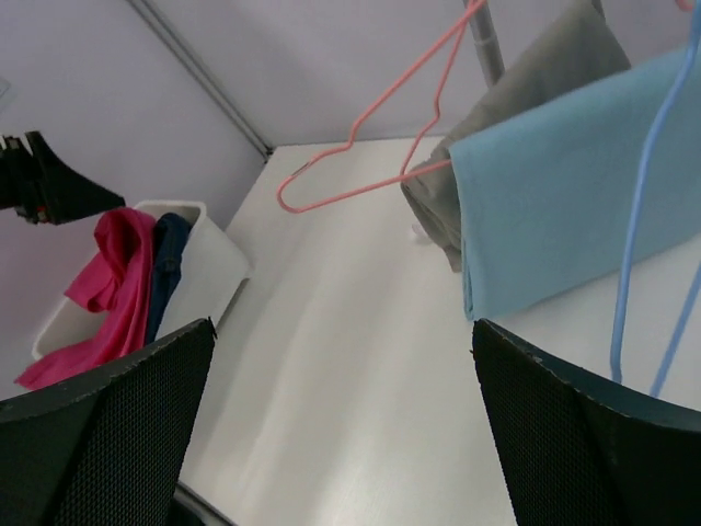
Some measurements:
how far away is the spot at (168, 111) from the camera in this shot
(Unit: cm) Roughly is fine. 91cm
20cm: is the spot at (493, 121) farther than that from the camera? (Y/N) Y
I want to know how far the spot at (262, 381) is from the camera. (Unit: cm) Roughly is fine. 68cm
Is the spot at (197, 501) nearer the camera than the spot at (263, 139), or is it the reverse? The spot at (197, 501)
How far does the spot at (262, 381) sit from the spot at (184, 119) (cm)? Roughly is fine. 61cm
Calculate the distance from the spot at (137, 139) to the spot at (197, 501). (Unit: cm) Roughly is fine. 68cm
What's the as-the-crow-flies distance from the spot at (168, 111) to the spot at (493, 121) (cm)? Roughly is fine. 75cm
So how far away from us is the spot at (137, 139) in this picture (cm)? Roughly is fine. 87cm
